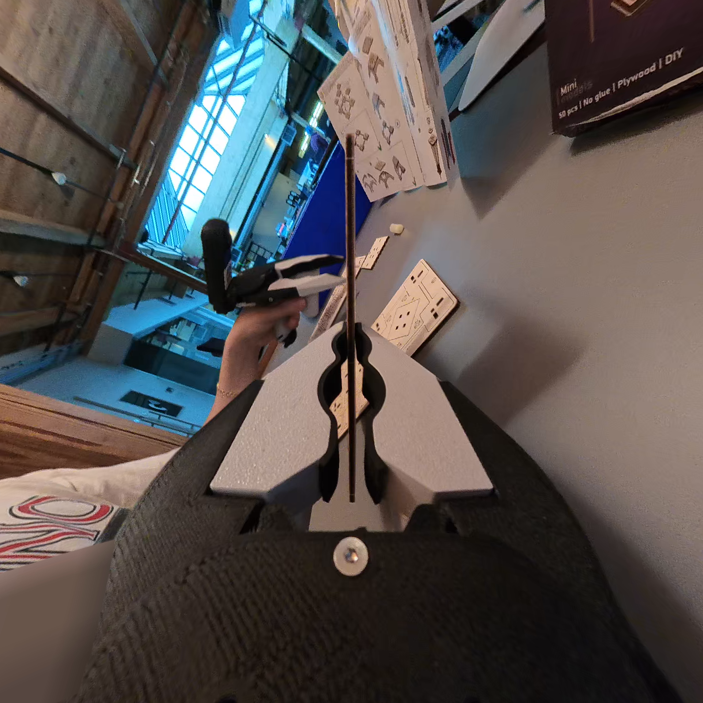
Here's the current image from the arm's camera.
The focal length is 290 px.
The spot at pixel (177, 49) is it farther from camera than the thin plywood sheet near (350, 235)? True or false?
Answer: True.
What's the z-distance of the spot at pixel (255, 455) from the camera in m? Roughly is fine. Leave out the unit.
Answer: 0.07
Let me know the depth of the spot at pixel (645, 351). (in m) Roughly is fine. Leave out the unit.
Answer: 0.09
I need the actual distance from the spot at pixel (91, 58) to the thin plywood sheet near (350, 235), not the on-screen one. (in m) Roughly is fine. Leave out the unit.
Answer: 5.08
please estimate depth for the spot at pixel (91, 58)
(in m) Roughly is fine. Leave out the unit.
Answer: 3.11
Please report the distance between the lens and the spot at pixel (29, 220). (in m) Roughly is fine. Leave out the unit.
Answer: 3.11
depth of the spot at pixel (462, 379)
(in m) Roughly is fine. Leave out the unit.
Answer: 0.16
